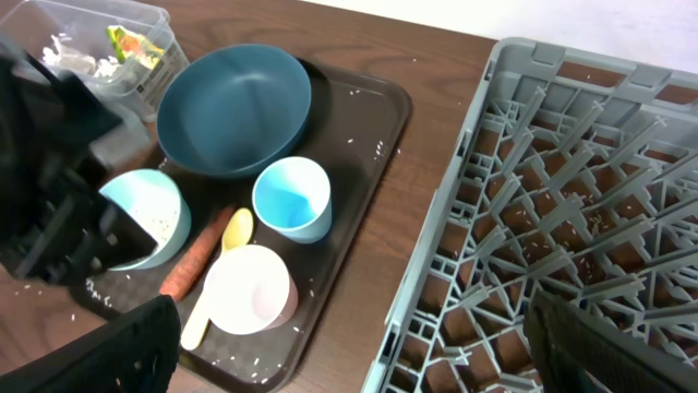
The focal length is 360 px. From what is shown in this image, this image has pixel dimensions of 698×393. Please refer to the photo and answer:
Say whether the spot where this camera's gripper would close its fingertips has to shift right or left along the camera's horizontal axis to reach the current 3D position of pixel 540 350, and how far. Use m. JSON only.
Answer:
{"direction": "right", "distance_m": 0.050}

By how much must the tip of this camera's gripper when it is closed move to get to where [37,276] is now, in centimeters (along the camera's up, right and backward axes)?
(-2.3, -21.6, -15.2)

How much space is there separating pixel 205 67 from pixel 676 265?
1.887ft

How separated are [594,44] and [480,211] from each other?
0.909ft

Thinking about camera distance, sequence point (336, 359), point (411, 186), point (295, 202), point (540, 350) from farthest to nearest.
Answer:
point (411, 186)
point (295, 202)
point (336, 359)
point (540, 350)

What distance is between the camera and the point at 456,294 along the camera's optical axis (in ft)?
1.176

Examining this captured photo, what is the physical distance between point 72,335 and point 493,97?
566mm

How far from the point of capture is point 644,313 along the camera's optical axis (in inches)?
12.76

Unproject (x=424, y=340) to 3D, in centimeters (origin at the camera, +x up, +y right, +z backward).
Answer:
(-13.9, 7.6, -33.8)

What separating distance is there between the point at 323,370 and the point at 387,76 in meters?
0.378

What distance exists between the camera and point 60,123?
10.22 inches

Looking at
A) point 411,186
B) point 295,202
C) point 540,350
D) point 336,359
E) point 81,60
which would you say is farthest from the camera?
point 81,60

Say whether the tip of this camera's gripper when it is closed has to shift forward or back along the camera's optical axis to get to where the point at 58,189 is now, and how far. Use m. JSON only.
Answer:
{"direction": "forward", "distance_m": 0.160}

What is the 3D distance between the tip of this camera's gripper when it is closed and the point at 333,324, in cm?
29.4

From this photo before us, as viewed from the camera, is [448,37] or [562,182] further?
[448,37]

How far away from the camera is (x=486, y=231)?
0.383m

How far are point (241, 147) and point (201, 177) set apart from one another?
0.064 meters

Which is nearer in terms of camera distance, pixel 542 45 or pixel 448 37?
pixel 542 45

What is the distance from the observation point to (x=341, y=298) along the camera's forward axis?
381mm

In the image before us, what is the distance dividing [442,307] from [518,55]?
27.9 cm

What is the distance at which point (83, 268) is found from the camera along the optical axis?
10.62 inches

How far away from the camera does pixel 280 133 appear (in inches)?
18.53

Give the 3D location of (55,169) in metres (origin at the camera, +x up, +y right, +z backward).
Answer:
(0.018, -0.212, -0.256)

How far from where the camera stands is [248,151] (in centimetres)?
46.6

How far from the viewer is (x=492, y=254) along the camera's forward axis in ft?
1.207

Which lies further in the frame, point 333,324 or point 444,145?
point 444,145

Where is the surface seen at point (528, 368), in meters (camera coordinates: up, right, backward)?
(-0.161, 0.170, -0.326)
